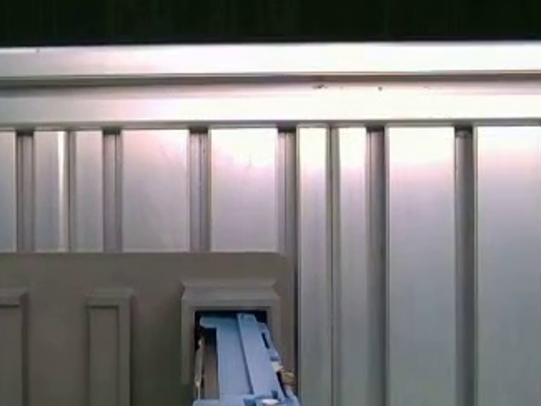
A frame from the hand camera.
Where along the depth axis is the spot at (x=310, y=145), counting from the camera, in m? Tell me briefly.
The distance between the lens and the spot at (x=310, y=145) is 0.300 m.
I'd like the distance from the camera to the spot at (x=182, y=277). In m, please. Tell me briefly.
From the viewpoint of this photo, the spot at (x=182, y=277) is 0.288 m away.
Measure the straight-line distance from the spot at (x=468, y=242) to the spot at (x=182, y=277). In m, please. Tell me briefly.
The real-world distance between the spot at (x=468, y=242) and the spot at (x=182, y=277) is approximately 0.130 m.
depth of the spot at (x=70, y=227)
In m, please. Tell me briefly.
The z-distance from the camera to the spot at (x=70, y=227) is 0.291 m.
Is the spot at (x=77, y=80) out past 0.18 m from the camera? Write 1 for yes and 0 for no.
1
